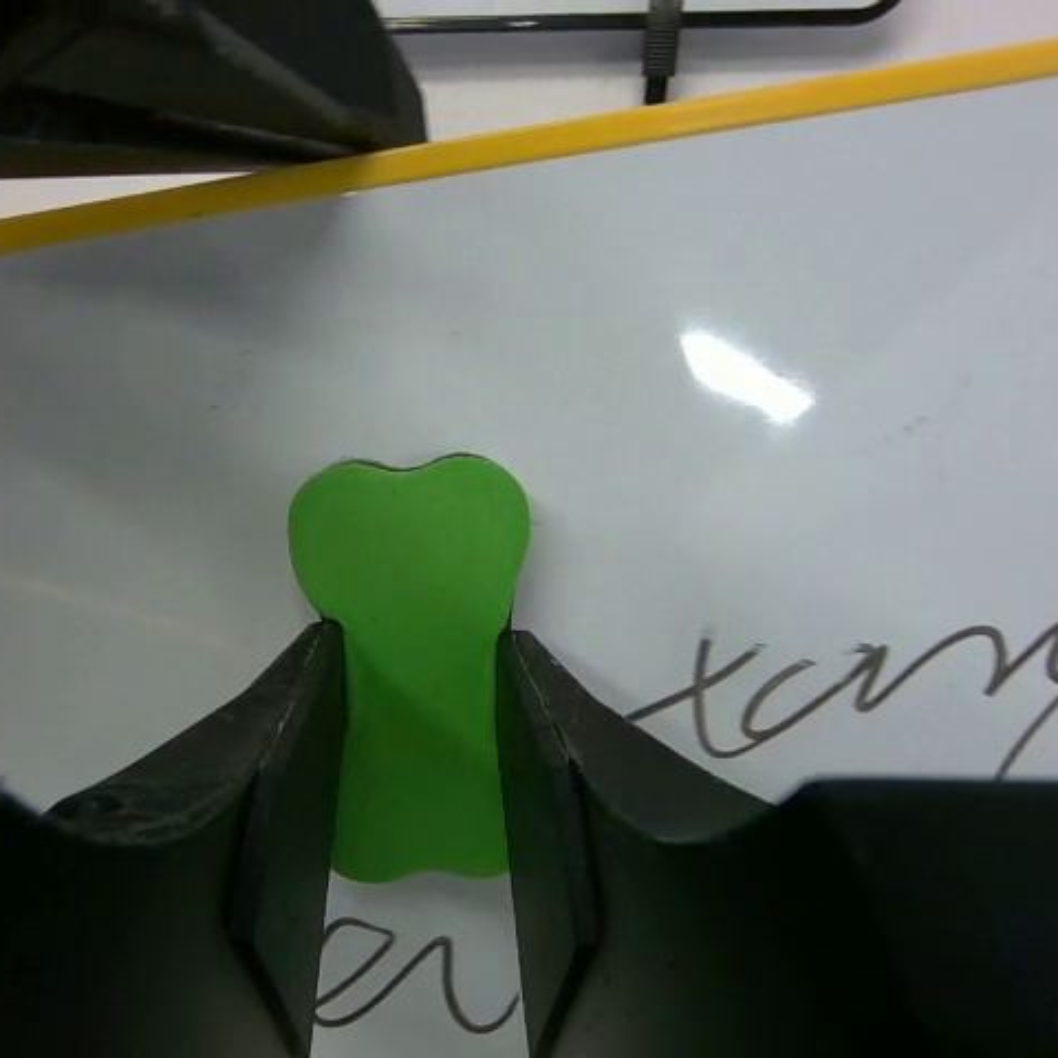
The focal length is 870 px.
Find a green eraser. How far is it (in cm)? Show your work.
Position in the image: (411, 556)
Opposite edges: (407, 470), (424, 868)
Size in the image = sqrt((424 - 407)^2 + (868 - 470)^2) = 398 px
Real size: about 6.5 cm
Depth = focal length * real size / size in the image = 870 * 6.5 / 398 = 14.2 cm
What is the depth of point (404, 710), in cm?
14.0
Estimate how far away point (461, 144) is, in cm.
14.6
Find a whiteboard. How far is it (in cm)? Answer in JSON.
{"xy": [792, 373], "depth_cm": 16.0}
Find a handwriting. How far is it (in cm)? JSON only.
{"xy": [435, 946], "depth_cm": 16.9}
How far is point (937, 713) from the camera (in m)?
0.175
